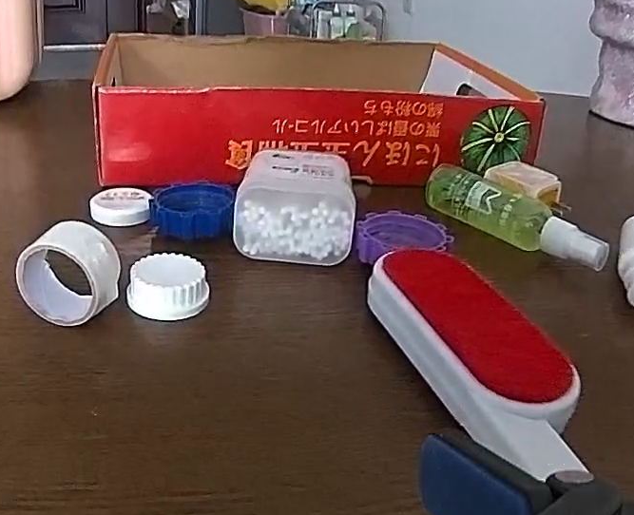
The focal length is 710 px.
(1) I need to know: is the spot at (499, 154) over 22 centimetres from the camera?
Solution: yes
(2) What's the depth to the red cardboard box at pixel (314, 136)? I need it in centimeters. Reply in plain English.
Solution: Approximately 47.9 centimetres.
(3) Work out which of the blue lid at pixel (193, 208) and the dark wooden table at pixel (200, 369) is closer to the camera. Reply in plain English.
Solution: Should be the dark wooden table.
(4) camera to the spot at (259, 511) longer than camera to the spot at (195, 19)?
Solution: no
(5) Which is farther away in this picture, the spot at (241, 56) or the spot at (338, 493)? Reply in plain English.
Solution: The spot at (241, 56) is deeper.
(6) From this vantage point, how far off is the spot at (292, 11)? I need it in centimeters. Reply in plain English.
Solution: The camera is 238.6 centimetres from the spot at (292, 11).
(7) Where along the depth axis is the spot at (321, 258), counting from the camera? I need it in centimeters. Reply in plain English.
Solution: Roughly 38.8 centimetres from the viewpoint.
